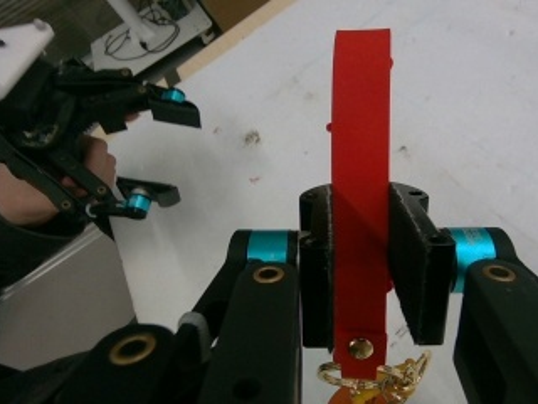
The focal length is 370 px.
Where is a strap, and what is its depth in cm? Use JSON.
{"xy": [362, 152], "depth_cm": 9.7}
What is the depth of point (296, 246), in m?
0.082
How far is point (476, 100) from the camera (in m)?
0.303
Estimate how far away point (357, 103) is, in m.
0.096
